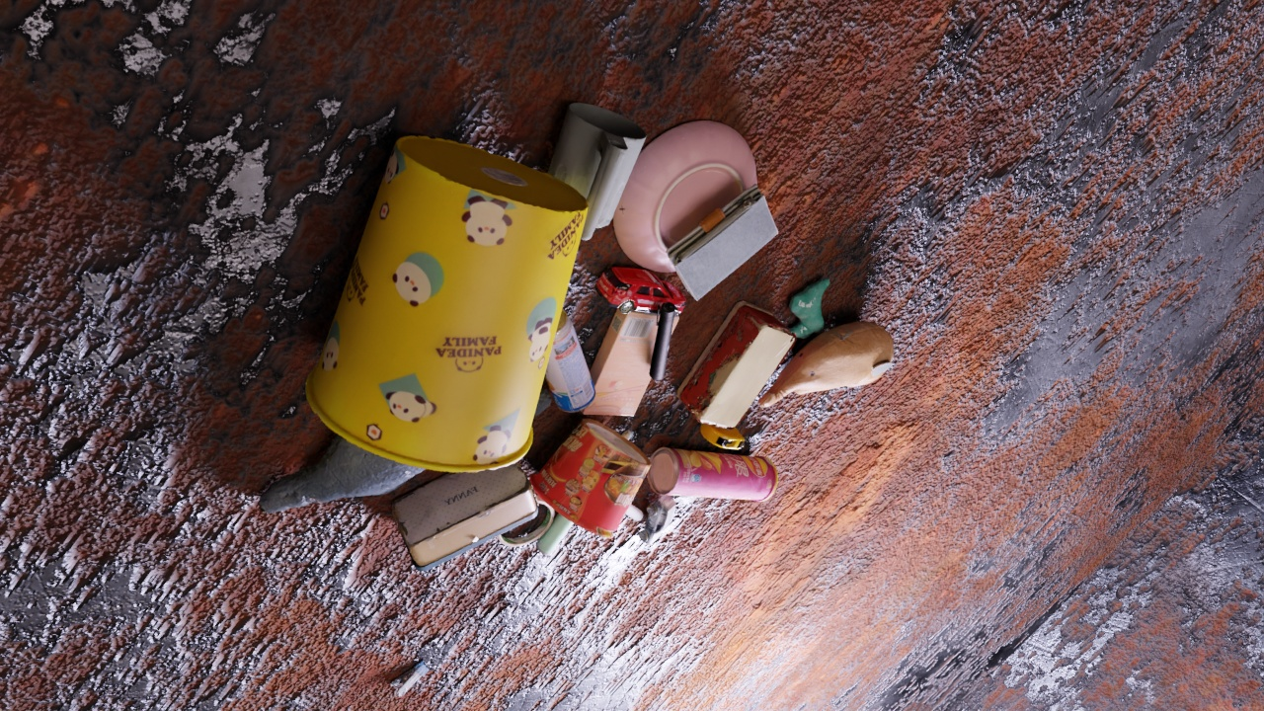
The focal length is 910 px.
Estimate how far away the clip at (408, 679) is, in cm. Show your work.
Endpoints: (394, 693), (428, 665)
Physical size ≈ 6.4 cm
Apparent size = √((428 − 394)² + (693 − 665)²) = 44 px
Depth = focal length × physical size ÷ apparent size = 910 × 6.4 ÷ 44 = 132.4 cm
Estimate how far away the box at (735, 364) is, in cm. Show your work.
Endpoints: (772, 315), (699, 422)
Physical size ≈ 17.7 cm
Apparent size = √((772 − 699)² + (422 − 315)²) = 130 px
Depth = focal length × physical size ÷ apparent size = 910 × 17.7 ÷ 130 = 123.9 cm
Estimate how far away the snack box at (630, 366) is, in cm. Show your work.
Endpoints: (629, 301), (599, 415)
Physical size ≈ 15.1 cm
Apparent size = √((629 − 599)² + (415 − 301)²) = 118 px
Depth = focal length × physical size ÷ apparent size = 910 × 15.1 ÷ 118 = 116.4 cm
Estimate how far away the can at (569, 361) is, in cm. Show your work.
Endpoints: (560, 316), (589, 404)
Physical size ≈ 11.1 cm
Apparent size = √((589 − 560)² + (404 − 316)²) = 93 px
Depth = focal length × physical size ÷ apparent size = 910 × 11.1 ÷ 93 = 108.6 cm
